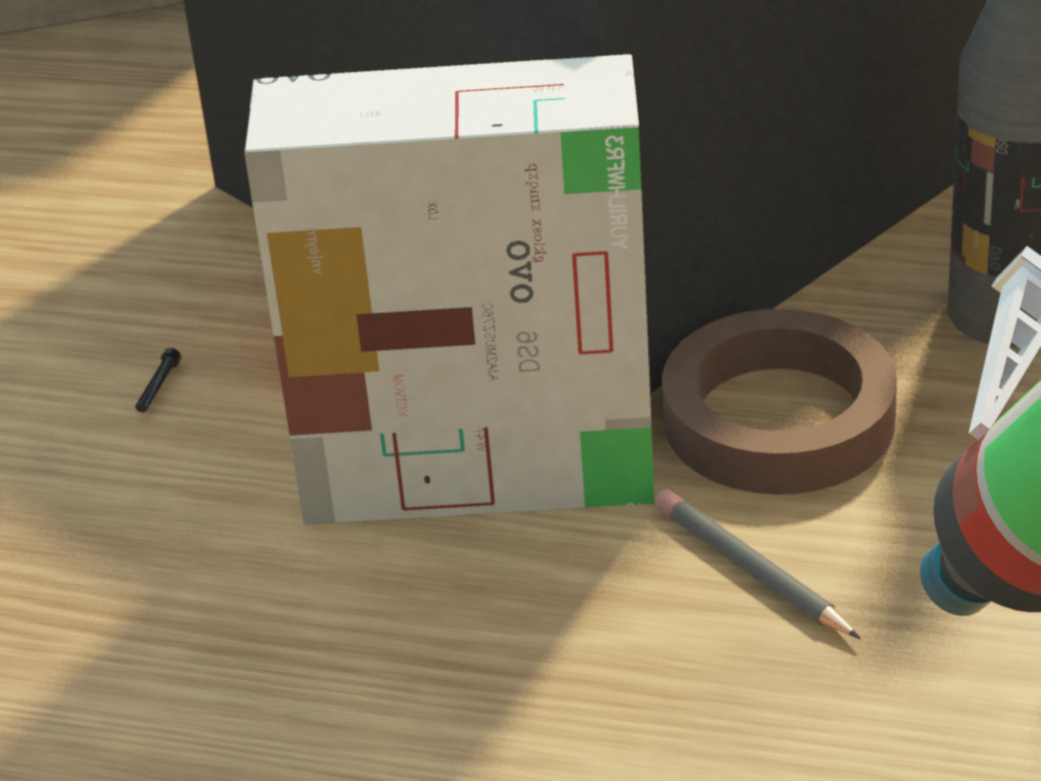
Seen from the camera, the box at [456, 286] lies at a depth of 103 centimeters.
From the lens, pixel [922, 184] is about 127 centimeters away.
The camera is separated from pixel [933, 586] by 94 centimeters.
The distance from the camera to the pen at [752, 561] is 106 centimeters.
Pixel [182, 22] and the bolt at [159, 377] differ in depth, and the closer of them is the bolt at [159, 377].
